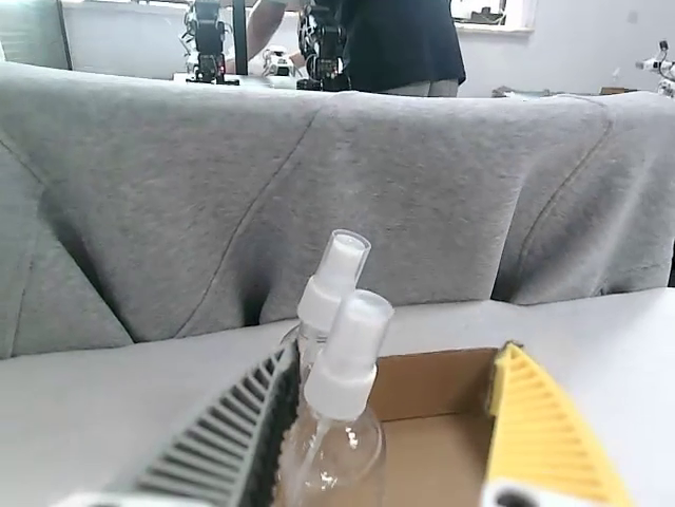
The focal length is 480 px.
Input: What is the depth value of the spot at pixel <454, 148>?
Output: About 35.6 centimetres.
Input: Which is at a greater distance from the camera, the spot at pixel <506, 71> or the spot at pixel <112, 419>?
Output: The spot at pixel <506, 71>.
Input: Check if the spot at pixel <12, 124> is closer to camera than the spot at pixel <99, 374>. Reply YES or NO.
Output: YES.
